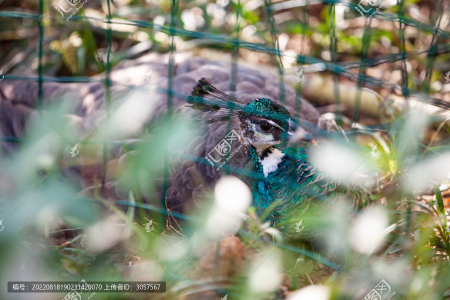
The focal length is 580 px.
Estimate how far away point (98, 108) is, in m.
0.673
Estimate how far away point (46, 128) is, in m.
0.456
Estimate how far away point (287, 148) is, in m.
0.556
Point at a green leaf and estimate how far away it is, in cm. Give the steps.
Location: (439, 199)
Edge pixels: (434, 183), (443, 215)
Size in pixels = √((443 − 434)² + (215 − 183)²) = 33 px
True size ≈ 3.0 cm
Depth = focal length × true size / size in pixels = 580 × 3.0 / 33 = 52.7 cm
